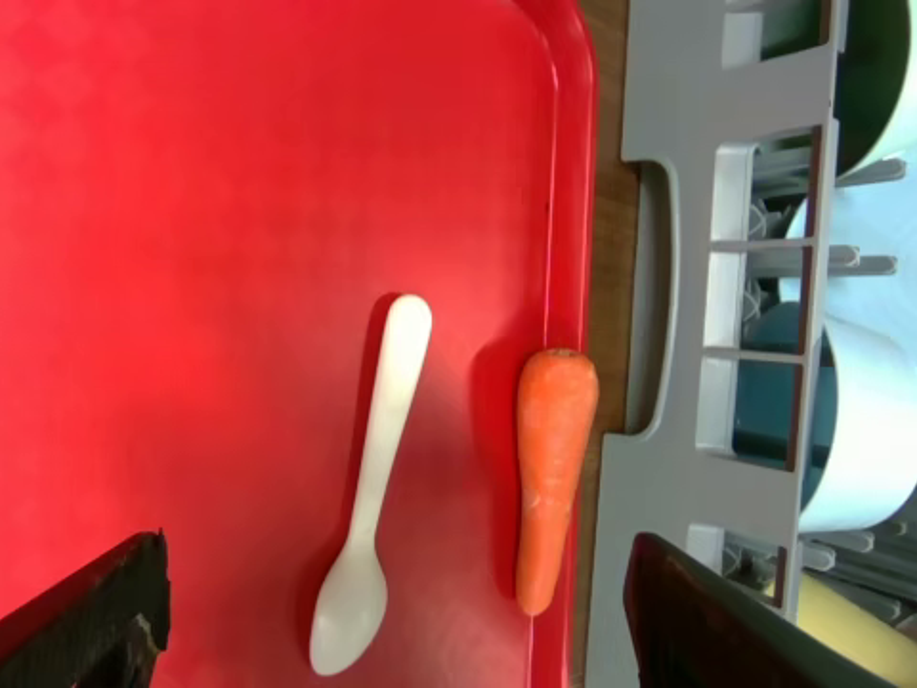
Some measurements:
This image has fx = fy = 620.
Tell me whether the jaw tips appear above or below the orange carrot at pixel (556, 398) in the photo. below
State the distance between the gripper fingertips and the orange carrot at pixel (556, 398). 19.7 cm
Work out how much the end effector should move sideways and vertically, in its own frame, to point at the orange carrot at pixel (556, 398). 7.0 cm to the right, 7.2 cm down
